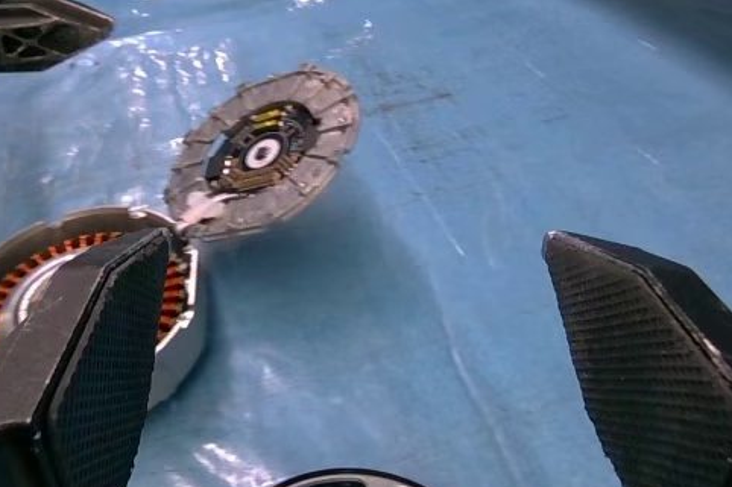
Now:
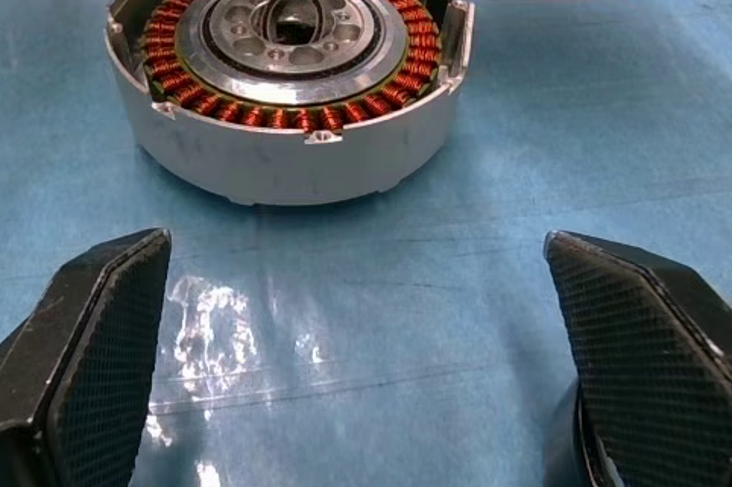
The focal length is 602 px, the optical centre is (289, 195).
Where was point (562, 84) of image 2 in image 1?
[300, 282]
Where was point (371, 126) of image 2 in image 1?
hidden
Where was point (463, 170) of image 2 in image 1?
[216, 371]
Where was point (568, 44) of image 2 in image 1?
[311, 245]
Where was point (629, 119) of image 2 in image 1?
[343, 304]
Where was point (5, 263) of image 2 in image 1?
out of view
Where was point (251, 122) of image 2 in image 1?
hidden
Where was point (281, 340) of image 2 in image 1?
out of view
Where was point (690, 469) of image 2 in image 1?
on the gripper
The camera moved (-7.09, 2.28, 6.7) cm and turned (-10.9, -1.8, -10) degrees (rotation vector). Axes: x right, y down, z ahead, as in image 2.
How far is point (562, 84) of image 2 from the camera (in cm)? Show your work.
Match in image 1: (300, 282)
Lens distortion: small
Corrected for the turn = (300, 282) rotated by (10.9, 1.8, 10) degrees = (313, 170)
Shift in x = 313 - 562 = -249 px
Pixels from centre = 313 - 289 = 24 px
Depth = (focal length * move right - pixels from centre * move ahead) / shift = (602 * (-7.09) - 24 * 6.7) / (-249) = (-4268.18 - 160.8) / (-249) = -4428.98 / (-249) = 17.8 cm
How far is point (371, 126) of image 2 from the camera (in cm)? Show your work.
Match in image 1: hidden, so can't triangulate
Estimated depth: about 12.2 cm
